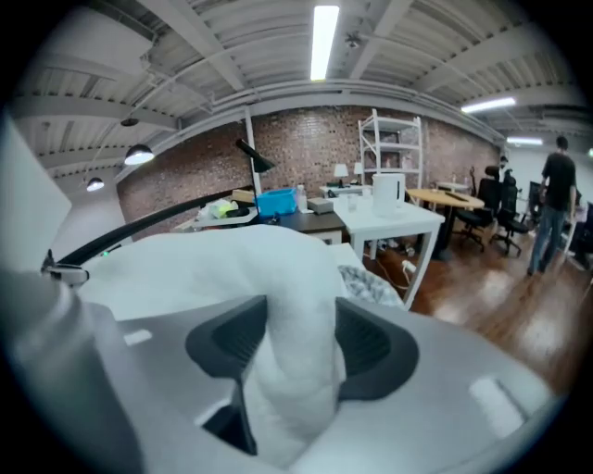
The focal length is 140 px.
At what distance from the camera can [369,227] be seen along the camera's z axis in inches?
24.21

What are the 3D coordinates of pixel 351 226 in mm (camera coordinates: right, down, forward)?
(255, -21, 645)

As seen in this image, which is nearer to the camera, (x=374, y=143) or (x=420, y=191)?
(x=420, y=191)

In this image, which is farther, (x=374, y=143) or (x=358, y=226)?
(x=374, y=143)

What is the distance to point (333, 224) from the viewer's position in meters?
0.72

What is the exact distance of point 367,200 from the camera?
1086 mm

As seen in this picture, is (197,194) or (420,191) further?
(197,194)

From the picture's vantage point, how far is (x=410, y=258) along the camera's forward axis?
4.649 ft

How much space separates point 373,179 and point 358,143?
2.36m

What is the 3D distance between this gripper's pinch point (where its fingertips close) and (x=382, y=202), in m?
0.77

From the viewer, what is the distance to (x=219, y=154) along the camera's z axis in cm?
255.2

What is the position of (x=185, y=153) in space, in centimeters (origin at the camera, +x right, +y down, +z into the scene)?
(-265.9, -183.1, 251.2)

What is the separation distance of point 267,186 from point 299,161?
32.79 inches

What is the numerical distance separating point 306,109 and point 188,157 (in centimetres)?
282.4

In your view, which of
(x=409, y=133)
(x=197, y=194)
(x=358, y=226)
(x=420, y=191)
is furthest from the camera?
(x=197, y=194)

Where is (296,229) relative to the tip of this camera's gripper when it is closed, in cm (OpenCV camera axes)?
(-0.1, -6.1, 61.8)

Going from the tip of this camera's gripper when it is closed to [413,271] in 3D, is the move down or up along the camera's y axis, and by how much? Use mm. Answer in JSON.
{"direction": "down", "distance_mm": 375}

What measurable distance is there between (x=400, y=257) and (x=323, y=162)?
214.8 cm

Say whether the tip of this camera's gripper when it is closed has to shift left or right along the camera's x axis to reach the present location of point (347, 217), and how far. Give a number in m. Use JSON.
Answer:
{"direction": "right", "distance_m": 0.290}

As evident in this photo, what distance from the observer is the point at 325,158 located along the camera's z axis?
2.55 m

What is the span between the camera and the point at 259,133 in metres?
2.40

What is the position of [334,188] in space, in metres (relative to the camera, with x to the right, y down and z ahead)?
(0.575, -0.667, 2.114)

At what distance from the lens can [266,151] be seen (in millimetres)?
2535

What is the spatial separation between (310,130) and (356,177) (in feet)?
4.28

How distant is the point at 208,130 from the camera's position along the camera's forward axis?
2.35 meters

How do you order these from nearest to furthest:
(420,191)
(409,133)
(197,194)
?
(420,191) < (409,133) < (197,194)

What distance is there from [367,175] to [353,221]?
2.46m
